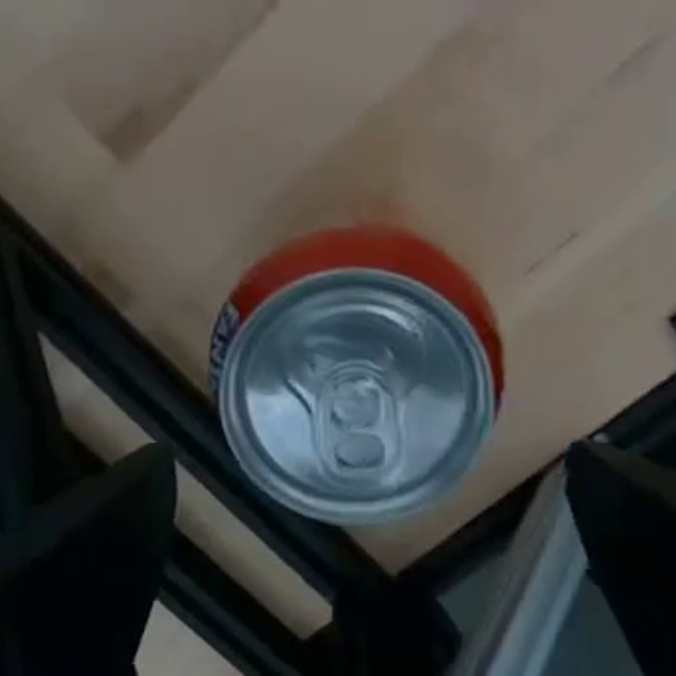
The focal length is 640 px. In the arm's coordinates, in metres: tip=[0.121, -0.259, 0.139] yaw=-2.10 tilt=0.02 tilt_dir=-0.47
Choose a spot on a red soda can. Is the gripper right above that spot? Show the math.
Red soda can: pixel (356, 376)
Where the gripper would land: (358, 423)
Error right in the picture ≈ 0.000 m
Error up in the picture ≈ 0.010 m
Picture right, in the arm's axes = (cos(yaw), sin(yaw)) = (cos(-2.10), sin(-2.10)) = (-0.505, -0.863)
Picture up, in the arm's axes = (-sin(yaw), cos(yaw)) = (0.863, -0.505)
Move = error right × picture right + error up × picture up = 0.000 × (-0.505, -0.863) + 0.010 × (0.863, -0.505) = (0.009, -0.005) m
Target = tip + move = (0.121, -0.259) + (0.009, -0.005) = (0.130, -0.264) m
Distance to move = √(0.009² + (-0.005)²) = 0.010 m
Lined up (within 0.02 m)? 0.010 < 0.02, so yes
